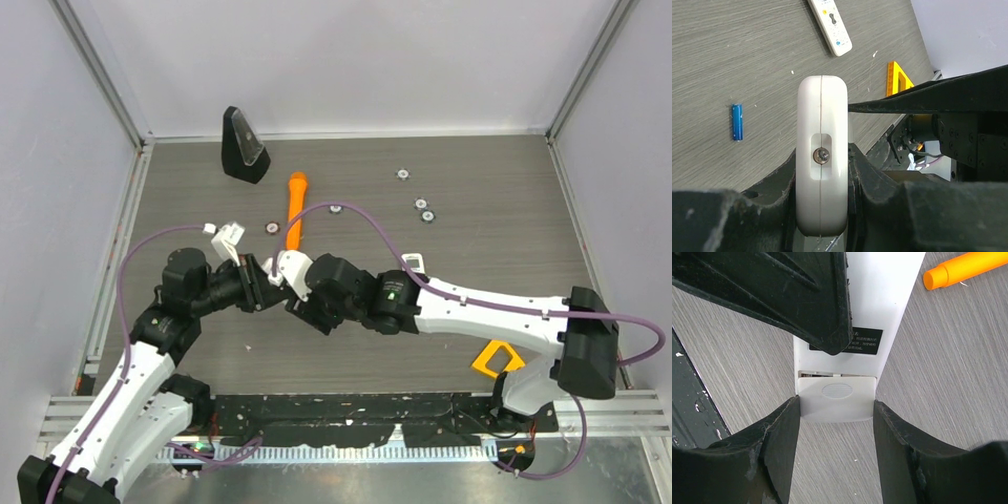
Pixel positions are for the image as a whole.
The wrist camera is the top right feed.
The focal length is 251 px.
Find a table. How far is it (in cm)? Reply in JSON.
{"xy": [732, 37], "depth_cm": 30.4}
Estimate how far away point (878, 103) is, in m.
0.176
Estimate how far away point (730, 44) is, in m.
0.301
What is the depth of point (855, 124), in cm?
45.3
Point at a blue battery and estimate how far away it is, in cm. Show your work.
Position in the image: (737, 122)
Edges: (736, 104), (737, 140)
Size in pixels = √((737 - 736)² + (140 - 104)²) = 36 px
Real size ≈ 4.2 cm
Depth = focal length · real size / size in pixels = 251 · 4.2 / 36 = 29.3 cm
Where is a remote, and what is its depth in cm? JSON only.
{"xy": [827, 16], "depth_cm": 40.3}
